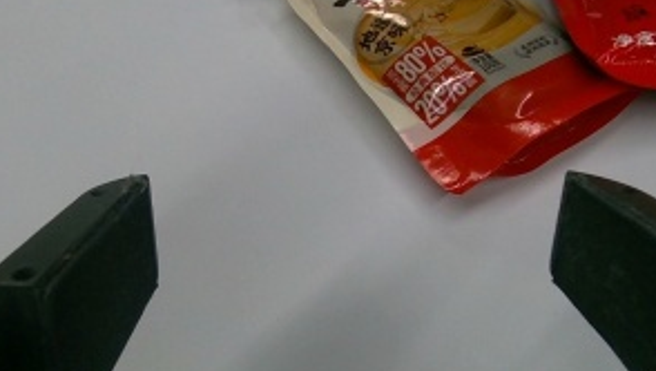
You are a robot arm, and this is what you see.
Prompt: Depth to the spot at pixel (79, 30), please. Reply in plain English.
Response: The scene depth at the spot at pixel (79, 30) is 9.1 inches.

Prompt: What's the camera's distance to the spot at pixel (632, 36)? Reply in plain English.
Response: Measured from the camera, the spot at pixel (632, 36) is 6.3 inches away.

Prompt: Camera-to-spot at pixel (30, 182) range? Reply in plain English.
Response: The distance between the lens and the spot at pixel (30, 182) is 7.2 inches.

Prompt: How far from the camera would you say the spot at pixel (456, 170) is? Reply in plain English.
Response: The spot at pixel (456, 170) has a depth from the camera of 6.1 inches.

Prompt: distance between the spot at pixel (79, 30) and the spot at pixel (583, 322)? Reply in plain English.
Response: The straight-line distance between the spot at pixel (79, 30) and the spot at pixel (583, 322) is 9.6 inches.

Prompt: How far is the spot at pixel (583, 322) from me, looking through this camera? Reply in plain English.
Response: The distance between the lens and the spot at pixel (583, 322) is 5.4 inches.

